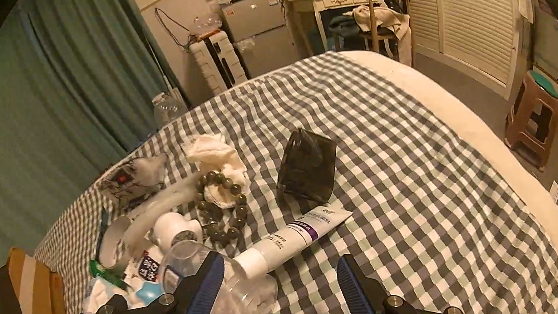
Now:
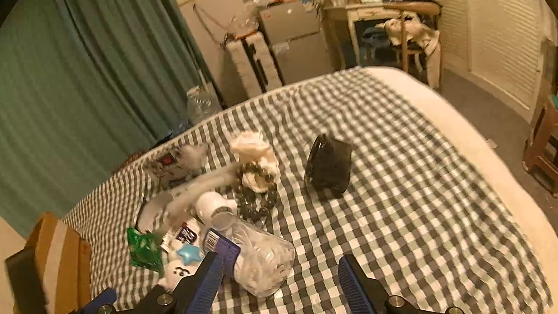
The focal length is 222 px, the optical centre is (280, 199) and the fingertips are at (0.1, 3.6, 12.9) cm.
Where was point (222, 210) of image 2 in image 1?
[183, 236]
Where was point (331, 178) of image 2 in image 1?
[312, 182]
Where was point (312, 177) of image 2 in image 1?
[289, 182]
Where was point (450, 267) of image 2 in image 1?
[469, 277]
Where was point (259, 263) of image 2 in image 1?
[235, 302]
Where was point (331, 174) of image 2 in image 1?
[312, 176]
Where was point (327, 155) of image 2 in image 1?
[304, 154]
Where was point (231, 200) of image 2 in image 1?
[193, 220]
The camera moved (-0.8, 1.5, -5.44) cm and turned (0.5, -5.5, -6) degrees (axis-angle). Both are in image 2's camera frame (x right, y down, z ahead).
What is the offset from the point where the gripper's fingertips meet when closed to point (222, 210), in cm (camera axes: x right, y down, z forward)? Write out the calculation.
Match in image 1: (183, 236)
Lens distortion: too large to triangulate
Depth by eye ≈ 26.3 cm
Right of the camera ≈ -7.2 cm
Down from the camera ≈ 1.3 cm
Offset = (right, down, depth) − fingertips = (-7.2, 1.3, 26.3) − (0.1, 3.6, 12.9) = (-7.3, -2.3, 13.4) cm
Would the fingertips close on that exact spot? no
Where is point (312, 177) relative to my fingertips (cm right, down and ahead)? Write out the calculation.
Match in image 1: (289, 182)
Lens distortion: small
Corrected for the turn = (289, 182) rotated by (-0.5, 5.5, 6) degrees = (312, 186)
Shift in y = 186 − 177 = 9 px, too small to triangulate
Depth by eye ≈ 26.4 cm
Right of the camera = (x − centre x) × depth ÷ focal length = (312 − 280) × 26.4 ÷ 222 = 3.8 cm
Down from the camera = (y − centre y) × depth ÷ focal length = (177 − 199) × 26.4 ÷ 222 = -2.6 cm
Offset = (right, down, depth) − fingertips = (3.8, -2.6, 26.4) − (0.1, 3.6, 12.9) = (3.7, -6.2, 13.5) cm
Would the fingertips close on that exact spot? no
